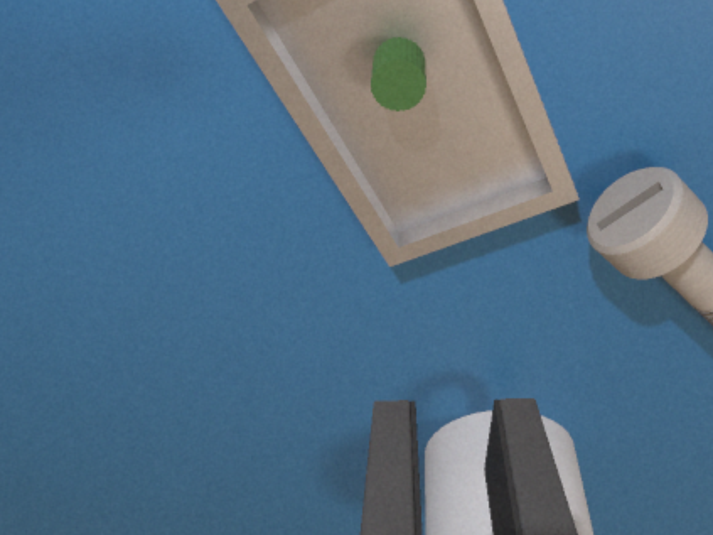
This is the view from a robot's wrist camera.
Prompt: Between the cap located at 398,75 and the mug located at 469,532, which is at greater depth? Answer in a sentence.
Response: The mug is further.

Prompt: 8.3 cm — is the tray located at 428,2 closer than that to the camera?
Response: no

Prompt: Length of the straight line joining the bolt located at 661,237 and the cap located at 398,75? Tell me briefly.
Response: Looks like 10.3 cm.

